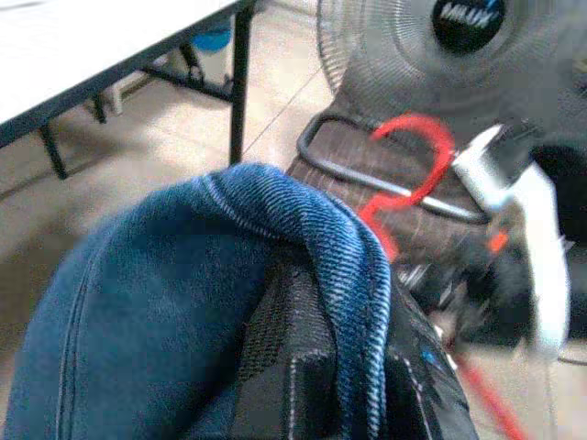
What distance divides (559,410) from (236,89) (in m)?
1.093

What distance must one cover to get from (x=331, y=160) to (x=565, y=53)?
15.32 inches

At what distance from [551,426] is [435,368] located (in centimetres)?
113.8

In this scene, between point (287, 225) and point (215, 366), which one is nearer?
point (287, 225)

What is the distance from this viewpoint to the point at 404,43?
585 millimetres

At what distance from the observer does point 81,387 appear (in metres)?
0.098

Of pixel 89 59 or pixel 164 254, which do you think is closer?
pixel 164 254

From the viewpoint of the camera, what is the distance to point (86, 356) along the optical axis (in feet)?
0.322

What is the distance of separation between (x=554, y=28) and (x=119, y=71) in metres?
0.542

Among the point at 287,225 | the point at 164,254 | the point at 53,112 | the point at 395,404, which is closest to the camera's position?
the point at 395,404

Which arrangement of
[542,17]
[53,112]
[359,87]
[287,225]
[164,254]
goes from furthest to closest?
1. [359,87]
2. [542,17]
3. [53,112]
4. [164,254]
5. [287,225]

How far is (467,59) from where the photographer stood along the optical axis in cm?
56.0

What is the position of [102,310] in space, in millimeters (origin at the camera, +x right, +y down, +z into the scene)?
(-52, 23, 99)

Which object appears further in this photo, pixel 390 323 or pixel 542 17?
pixel 542 17

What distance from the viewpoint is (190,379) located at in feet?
0.335

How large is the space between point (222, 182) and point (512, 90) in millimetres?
618

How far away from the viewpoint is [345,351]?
61 mm

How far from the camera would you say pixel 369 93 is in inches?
27.58

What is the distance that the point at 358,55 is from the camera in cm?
64.8

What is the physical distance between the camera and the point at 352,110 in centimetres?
75.8

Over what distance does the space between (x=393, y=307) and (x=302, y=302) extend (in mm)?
16

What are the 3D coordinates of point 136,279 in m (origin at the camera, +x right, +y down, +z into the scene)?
(-0.044, 0.014, 0.100)

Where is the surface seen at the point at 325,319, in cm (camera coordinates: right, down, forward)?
(0.5, 1.6, 6.4)
